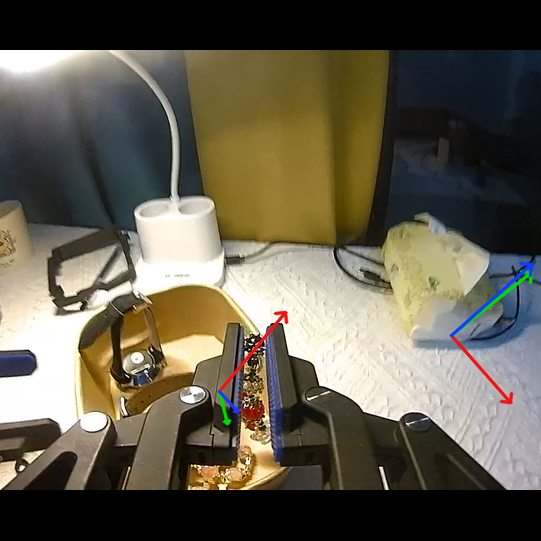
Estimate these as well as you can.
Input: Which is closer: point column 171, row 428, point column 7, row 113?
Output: point column 171, row 428
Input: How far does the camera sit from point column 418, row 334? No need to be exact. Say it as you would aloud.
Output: two hundred forty millimetres
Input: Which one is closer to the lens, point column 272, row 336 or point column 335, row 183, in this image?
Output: point column 272, row 336
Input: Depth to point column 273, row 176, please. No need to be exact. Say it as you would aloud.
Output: three hundred forty-five millimetres
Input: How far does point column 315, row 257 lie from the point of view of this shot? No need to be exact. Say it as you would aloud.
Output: three hundred seventy-six millimetres
